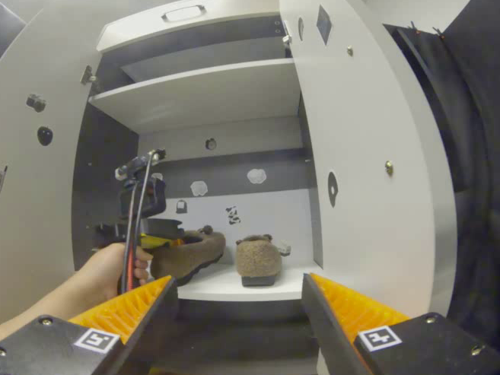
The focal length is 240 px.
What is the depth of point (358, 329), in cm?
7.5
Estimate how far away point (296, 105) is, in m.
0.582
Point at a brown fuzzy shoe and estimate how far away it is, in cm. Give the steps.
Position in the image: (256, 253)
Opposite edges: (236, 261), (281, 259)
Span in pixels = √((281 − 236)² + (261 − 259)²) = 45 px
True span ≈ 7.3 cm
Distance = focal length × true span ÷ span in pixels = 240 × 7.3 ÷ 45 = 38.9 cm
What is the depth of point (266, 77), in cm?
46.1
